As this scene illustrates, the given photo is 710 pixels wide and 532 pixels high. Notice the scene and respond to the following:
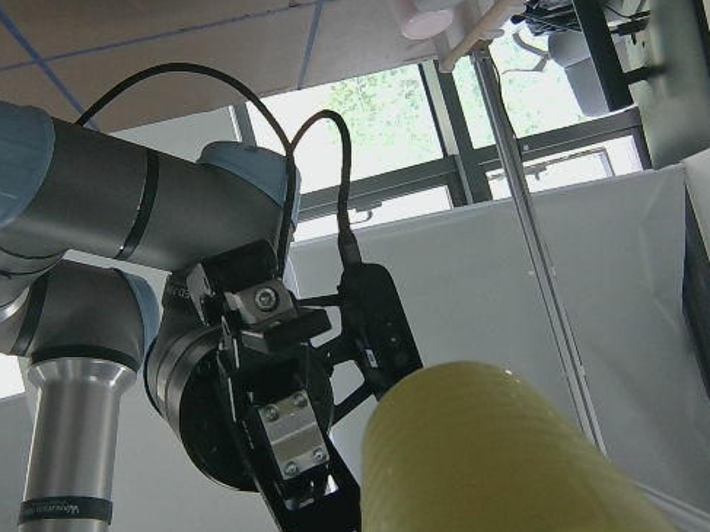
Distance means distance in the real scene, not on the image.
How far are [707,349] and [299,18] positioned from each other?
8.298ft

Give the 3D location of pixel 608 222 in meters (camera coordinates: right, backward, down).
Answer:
(1.029, -2.801, -0.179)

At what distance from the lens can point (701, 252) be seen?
287.4cm

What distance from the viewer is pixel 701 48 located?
0.904 metres

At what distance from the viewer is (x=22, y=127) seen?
1.198 feet

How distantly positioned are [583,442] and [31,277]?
1.436 ft

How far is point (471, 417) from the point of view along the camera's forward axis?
0.498 feet

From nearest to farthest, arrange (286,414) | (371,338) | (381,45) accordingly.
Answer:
(286,414), (371,338), (381,45)

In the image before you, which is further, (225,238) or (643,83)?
(643,83)

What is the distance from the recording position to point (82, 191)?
382 millimetres

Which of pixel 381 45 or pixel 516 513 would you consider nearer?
pixel 516 513

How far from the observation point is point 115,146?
40.4cm

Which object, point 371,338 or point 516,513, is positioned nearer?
point 516,513

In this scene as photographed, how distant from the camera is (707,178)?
8.953ft

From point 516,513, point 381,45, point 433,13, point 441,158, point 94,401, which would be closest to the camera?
point 516,513

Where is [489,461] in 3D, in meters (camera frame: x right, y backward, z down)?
(0.026, -0.136, 0.038)

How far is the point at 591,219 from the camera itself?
9.132 ft

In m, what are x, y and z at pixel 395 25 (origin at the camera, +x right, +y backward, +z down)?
(0.069, -1.140, -0.407)

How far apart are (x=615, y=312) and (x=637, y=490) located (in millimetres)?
2871

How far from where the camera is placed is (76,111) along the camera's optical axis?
1.113m

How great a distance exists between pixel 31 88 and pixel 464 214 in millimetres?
1835

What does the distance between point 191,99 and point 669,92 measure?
2.643 feet

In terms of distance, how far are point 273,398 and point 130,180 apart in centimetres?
18.8
